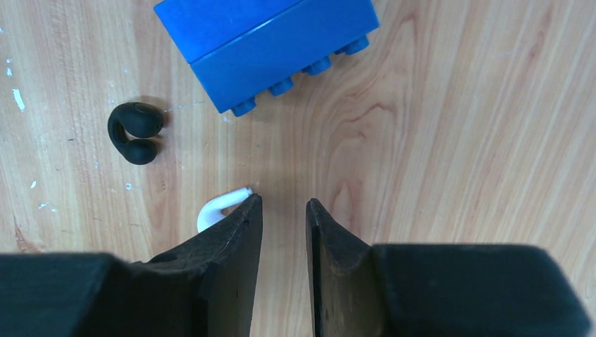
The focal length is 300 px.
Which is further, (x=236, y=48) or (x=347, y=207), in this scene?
(x=347, y=207)

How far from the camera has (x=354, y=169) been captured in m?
0.156

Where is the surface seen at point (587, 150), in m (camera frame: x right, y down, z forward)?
(0.169, -0.009, 0.173)

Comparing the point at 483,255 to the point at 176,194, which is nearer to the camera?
the point at 483,255

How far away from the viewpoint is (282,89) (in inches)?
4.31

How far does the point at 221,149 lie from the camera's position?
0.143 m

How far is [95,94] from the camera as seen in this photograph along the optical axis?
127mm

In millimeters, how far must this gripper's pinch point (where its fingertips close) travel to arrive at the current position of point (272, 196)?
8

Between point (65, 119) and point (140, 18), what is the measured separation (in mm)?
55

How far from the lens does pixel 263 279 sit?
172 mm

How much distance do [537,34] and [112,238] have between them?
0.232 metres

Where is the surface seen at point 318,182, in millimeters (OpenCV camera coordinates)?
(12, 8, 156)

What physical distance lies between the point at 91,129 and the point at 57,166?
0.96 inches

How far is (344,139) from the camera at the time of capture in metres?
0.150

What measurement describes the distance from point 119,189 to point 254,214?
0.220ft

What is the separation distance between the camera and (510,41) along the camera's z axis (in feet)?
0.472

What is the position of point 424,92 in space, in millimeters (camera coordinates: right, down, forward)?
(64, -36, 147)

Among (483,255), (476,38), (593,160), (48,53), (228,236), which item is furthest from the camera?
(593,160)

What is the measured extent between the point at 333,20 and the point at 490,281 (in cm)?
9.2

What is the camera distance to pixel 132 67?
12.5 cm

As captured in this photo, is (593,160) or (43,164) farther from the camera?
(593,160)

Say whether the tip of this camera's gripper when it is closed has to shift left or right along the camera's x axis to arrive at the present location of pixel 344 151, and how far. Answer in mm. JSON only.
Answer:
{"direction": "right", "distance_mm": 31}

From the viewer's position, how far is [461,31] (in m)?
0.139

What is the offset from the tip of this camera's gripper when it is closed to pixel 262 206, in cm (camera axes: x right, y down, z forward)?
(-1.1, 0.3, 0.7)

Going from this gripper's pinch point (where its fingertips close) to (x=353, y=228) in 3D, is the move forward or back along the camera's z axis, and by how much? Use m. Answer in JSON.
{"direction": "forward", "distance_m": 0.020}

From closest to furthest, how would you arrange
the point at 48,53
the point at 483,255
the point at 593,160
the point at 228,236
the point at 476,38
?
1. the point at 483,255
2. the point at 228,236
3. the point at 48,53
4. the point at 476,38
5. the point at 593,160

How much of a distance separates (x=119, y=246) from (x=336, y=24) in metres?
0.146
